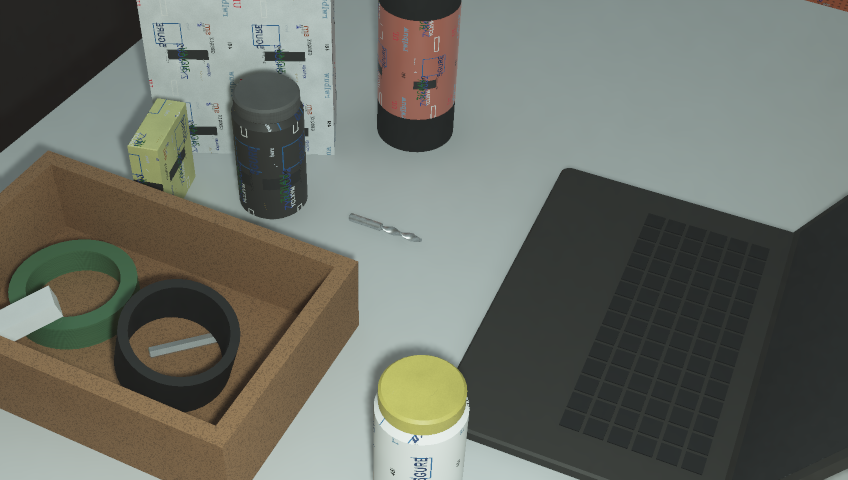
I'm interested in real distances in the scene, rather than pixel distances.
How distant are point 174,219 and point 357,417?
0.228 metres

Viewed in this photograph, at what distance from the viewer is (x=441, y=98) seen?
1098 millimetres

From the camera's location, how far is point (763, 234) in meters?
1.047

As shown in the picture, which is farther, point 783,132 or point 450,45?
point 783,132

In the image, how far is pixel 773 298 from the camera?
99.0 cm

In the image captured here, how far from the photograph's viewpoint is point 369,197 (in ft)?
3.553

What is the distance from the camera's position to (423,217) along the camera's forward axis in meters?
1.066

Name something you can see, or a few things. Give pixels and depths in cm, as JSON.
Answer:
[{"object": "jar", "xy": [420, 421], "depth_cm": 73.6}]

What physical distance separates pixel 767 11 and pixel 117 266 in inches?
31.58

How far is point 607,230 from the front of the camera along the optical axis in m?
1.044

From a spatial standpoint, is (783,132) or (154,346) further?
(783,132)

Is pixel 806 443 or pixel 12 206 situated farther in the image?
pixel 12 206

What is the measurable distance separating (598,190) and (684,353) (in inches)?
8.06

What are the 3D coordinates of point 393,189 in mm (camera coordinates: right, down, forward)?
(-29, -47, 1092)

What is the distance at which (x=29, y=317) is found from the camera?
2.956 ft

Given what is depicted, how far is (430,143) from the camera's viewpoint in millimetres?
1129

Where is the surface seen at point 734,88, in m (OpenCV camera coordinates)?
(0.328, -0.160, 1.228)

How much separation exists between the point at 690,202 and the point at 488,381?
293 millimetres
